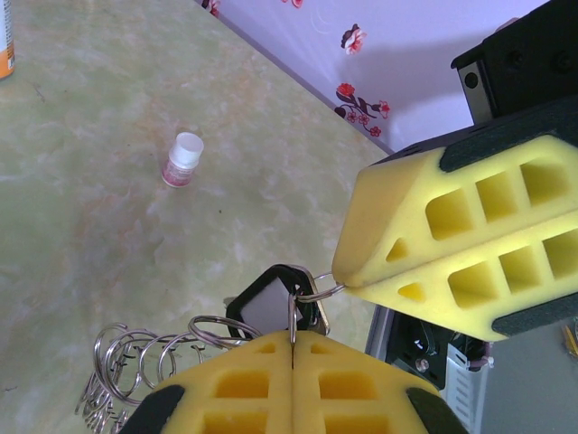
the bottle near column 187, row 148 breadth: 2.6 centimetres.
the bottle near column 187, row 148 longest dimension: 5.6 centimetres.
